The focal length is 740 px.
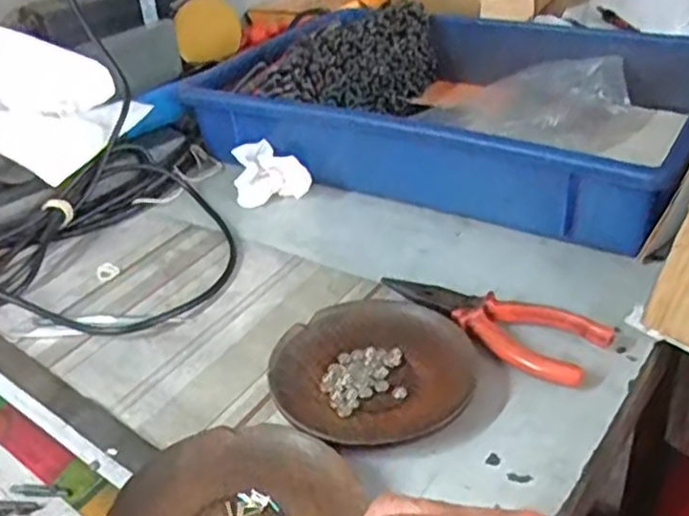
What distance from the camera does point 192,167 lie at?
2.232 ft

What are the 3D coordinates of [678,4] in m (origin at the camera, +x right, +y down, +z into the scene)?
(0.429, -0.327, 0.943)

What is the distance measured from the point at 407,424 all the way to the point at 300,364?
75 mm

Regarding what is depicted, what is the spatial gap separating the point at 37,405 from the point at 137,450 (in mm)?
76

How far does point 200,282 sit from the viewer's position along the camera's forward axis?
52.9cm

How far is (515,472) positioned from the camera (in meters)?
0.364

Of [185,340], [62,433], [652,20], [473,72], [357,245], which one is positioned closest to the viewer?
[62,433]

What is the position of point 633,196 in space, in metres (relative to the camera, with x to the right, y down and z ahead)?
(0.186, -0.039, 0.475)

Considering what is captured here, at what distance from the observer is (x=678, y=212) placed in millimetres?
446

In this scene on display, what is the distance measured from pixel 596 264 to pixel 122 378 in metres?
0.320

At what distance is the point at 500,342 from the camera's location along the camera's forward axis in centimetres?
42.6

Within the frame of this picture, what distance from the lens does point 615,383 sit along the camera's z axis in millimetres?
412

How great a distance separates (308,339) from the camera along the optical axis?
1.461 feet

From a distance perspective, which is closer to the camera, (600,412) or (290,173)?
(600,412)

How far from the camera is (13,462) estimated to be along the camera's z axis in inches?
15.48

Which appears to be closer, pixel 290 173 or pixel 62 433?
pixel 62 433

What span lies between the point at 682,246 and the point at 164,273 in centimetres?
34.8

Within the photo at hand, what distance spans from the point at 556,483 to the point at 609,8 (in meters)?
0.825

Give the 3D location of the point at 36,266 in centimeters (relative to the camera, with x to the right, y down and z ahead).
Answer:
(-23.0, 0.6, 55.1)

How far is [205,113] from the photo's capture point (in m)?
0.662

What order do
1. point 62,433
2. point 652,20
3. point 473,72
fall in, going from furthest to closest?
point 652,20 → point 473,72 → point 62,433

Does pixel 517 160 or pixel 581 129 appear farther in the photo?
pixel 581 129

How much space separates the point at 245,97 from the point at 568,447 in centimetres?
39.4
